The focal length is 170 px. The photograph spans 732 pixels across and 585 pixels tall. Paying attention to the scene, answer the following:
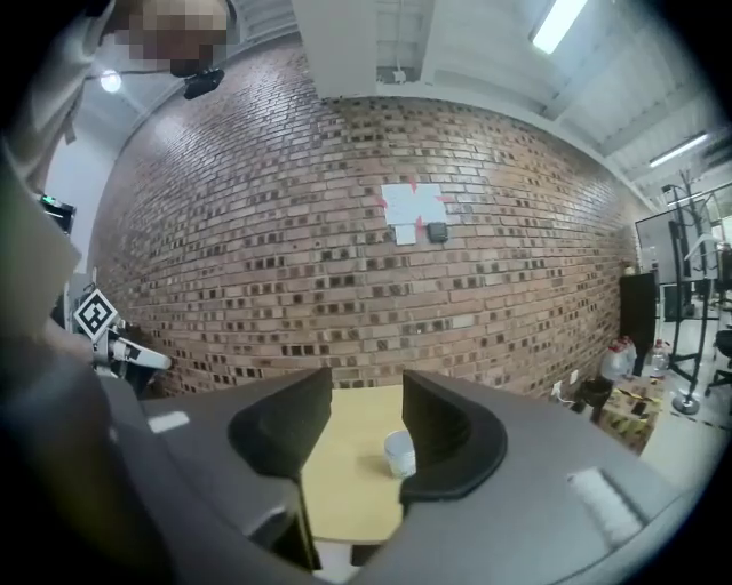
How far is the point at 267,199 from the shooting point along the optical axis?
794 mm

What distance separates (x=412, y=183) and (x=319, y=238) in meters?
0.534

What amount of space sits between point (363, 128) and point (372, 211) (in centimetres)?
57.8

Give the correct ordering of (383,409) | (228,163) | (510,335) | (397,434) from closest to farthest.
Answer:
(397,434)
(383,409)
(510,335)
(228,163)

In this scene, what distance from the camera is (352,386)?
72.5 centimetres

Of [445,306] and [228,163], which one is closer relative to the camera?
[445,306]

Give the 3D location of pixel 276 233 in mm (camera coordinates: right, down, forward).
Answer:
(-442, -251, 780)

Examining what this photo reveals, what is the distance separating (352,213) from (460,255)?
1.790 ft

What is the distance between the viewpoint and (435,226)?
75.1 cm

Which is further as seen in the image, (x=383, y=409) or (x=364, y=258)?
(x=364, y=258)

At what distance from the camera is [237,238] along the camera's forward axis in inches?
30.90

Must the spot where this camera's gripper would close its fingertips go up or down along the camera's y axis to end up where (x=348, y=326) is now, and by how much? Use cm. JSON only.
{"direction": "down", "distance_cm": 13.1}

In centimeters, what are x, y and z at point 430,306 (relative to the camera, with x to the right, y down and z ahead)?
(29.0, 10.0, 74.2)

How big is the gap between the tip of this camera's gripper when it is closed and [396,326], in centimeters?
66.2

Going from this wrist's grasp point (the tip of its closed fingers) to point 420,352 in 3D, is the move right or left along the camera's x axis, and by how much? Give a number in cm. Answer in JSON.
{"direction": "right", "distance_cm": 25.2}

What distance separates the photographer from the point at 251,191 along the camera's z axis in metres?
0.802

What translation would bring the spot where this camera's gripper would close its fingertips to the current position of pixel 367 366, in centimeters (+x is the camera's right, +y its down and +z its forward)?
(1.5, 31.4, 62.4)

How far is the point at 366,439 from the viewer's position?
40.1cm

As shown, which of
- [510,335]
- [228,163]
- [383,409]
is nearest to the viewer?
[383,409]

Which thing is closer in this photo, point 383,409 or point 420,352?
point 383,409

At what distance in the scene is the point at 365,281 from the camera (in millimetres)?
755

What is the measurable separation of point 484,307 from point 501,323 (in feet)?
0.458

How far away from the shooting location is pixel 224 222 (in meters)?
0.794

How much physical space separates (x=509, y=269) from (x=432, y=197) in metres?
0.544

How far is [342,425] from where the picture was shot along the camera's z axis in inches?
18.49

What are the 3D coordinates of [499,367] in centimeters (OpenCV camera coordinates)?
(69.0, 43.0, 71.2)

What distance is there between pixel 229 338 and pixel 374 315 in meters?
0.772
